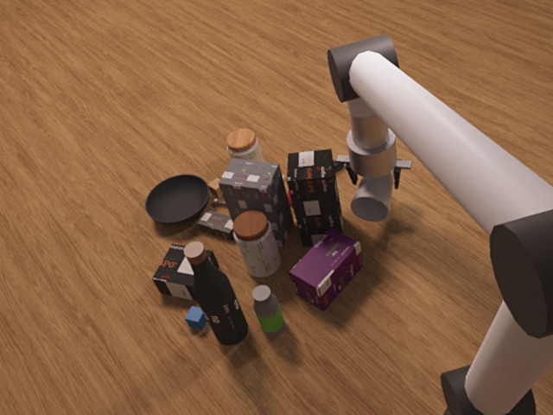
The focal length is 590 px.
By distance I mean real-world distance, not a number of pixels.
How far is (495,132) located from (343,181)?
1.133ft

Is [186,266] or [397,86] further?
[186,266]

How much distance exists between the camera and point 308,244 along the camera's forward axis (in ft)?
3.690

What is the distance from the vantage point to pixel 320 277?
99.1 centimetres

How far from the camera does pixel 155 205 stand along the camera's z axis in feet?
4.149

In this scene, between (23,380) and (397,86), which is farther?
(23,380)

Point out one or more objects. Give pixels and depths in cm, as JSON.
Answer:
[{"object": "box", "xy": [314, 194], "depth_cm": 102.2}, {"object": "bowl", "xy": [178, 200], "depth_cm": 128.3}, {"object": "bottle", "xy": [216, 297], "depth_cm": 91.7}]

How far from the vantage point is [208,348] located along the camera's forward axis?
1.021 metres

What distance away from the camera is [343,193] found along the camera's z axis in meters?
1.209

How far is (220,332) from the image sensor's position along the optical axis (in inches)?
38.84

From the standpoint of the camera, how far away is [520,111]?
50.09 inches

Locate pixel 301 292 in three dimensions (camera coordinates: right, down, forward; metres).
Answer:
(0.045, 0.150, 1.034)

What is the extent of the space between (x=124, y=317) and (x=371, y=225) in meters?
0.499

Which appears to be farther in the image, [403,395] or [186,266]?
[186,266]

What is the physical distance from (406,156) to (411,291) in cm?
34.4

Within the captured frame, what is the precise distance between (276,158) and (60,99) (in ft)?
2.339

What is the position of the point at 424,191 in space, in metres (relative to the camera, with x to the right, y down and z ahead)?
(0.298, -0.032, 1.170)

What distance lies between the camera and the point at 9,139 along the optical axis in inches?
61.77
